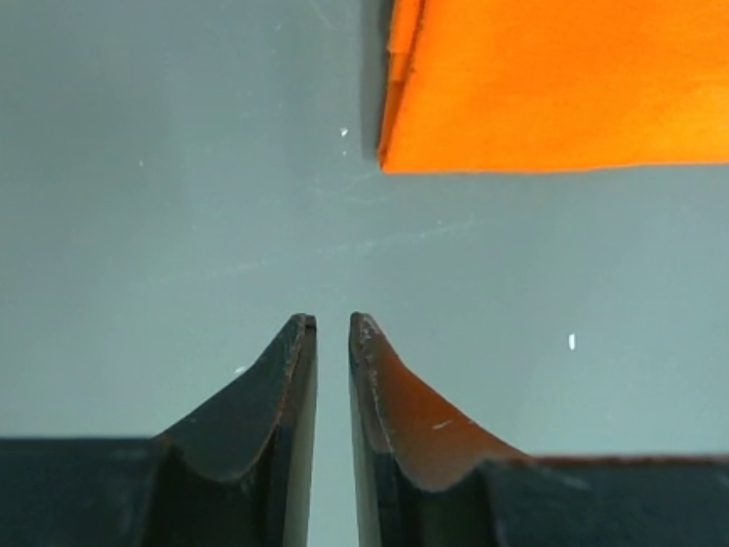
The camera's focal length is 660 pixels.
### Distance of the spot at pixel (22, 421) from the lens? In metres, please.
roughly 0.217 metres

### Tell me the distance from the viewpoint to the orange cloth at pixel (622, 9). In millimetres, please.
roughly 200 millimetres

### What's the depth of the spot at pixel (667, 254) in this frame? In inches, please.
roughly 11.1 inches

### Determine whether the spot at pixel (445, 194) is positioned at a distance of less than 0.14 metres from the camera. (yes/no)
no

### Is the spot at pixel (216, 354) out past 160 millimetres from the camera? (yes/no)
yes

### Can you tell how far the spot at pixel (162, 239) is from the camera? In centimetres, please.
roughly 20.3 centimetres

